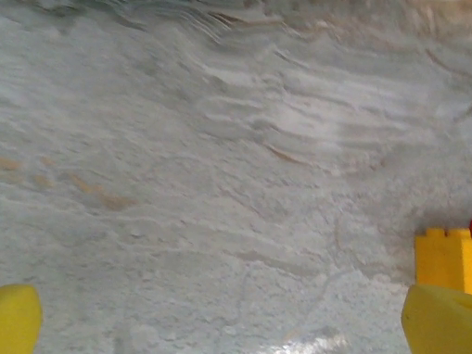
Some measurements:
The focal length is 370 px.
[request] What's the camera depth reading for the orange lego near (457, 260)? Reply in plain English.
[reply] The orange lego near (457, 260) sits about 18.6 centimeters away.
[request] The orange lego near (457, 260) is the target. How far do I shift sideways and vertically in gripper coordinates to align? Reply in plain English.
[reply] To line the gripper up with the orange lego near (457, 260) in its own frame, it should move 12.3 centimeters to the right and 5.1 centimeters down.
